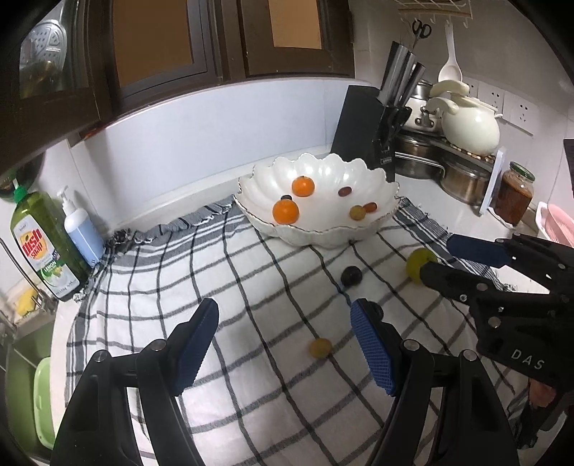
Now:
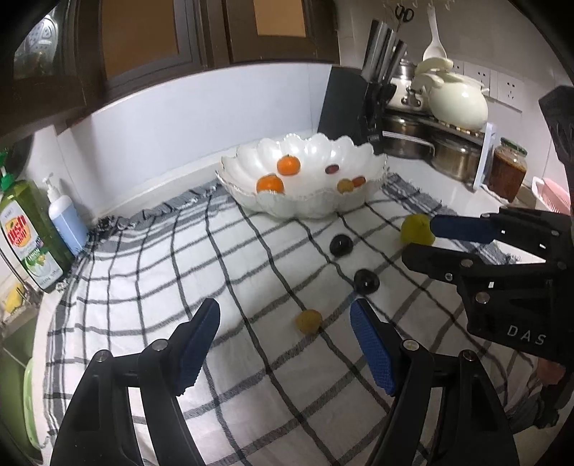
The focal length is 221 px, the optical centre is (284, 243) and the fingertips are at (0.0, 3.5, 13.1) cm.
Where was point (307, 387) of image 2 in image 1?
[316, 404]
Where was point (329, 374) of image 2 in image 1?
[335, 393]
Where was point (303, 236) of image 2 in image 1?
[317, 264]
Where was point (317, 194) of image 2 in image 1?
[332, 230]
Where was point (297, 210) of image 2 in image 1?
[313, 241]
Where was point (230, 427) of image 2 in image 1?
[251, 435]
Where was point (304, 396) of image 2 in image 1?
[313, 411]
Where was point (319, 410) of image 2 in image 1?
[326, 422]
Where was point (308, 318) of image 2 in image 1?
[319, 345]
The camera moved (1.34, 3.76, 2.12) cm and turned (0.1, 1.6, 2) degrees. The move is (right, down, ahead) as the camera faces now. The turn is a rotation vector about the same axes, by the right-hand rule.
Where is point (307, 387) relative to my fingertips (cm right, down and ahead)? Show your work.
Match in image 1: (316, 404)
Lens distortion: too large to triangulate
Depth by eye ≈ 15.0 cm
Right of the camera ≈ 1.8 cm
Down from the camera ≈ 11.6 cm
Offset = (right, down, depth) - fingertips = (1.8, 11.6, 15.0) - (0.0, 3.5, 13.1) = (1.8, 8.1, 1.9) cm
Would closing now pinch that exact spot? no
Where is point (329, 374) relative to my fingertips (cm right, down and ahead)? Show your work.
Match in image 1: (335, 393)
Lens distortion: too large to triangulate
Depth by eye ≈ 15.7 cm
Right of the camera ≈ 3.7 cm
Down from the camera ≈ 10.8 cm
Offset = (right, down, depth) - fingertips = (3.7, 10.8, 15.7) - (0.0, 3.5, 13.1) = (3.7, 7.3, 2.6) cm
Would closing now pinch that exact spot? no
